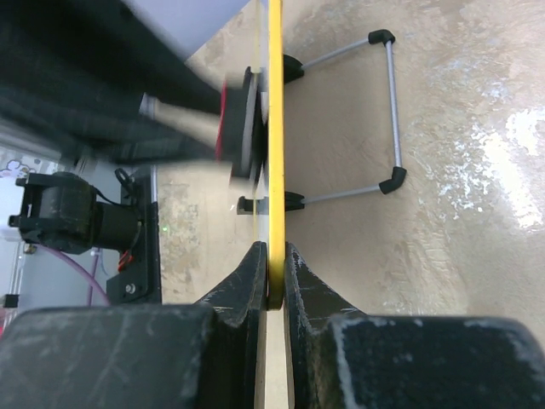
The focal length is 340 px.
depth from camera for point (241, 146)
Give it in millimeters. 145
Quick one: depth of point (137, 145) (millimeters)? 167
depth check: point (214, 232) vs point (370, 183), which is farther point (214, 232)
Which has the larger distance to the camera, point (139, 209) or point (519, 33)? point (139, 209)
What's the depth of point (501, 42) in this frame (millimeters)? 248
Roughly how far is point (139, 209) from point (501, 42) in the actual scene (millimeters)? 464
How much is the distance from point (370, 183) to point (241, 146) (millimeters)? 171
